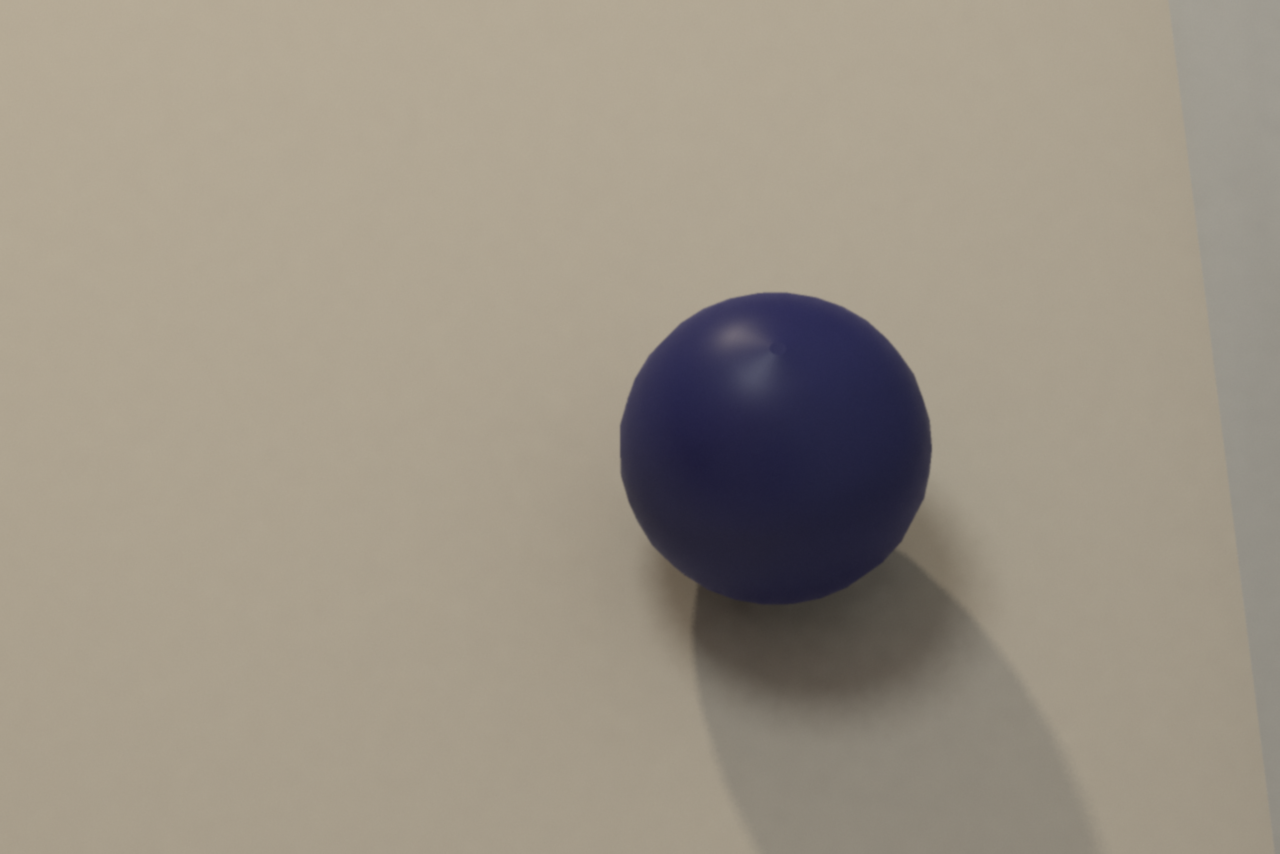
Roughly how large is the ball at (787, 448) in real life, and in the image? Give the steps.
Actual size ~ 4.7 cm
Edges: (620, 448), (931, 448)
Size in the image = 931 - 620 = 311 px
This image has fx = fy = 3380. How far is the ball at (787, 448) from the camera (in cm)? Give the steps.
Depth = focal length * actual size / size in the image = 3380 * 4.7 / 311 = 51.1 cm
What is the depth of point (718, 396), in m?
0.49
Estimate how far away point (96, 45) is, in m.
0.60
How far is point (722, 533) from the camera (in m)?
0.50
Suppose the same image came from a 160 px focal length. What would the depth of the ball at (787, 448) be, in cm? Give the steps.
Depth = focal length * actual size / size in the image = 160 * 4.7 / 311 = 2.4 cm
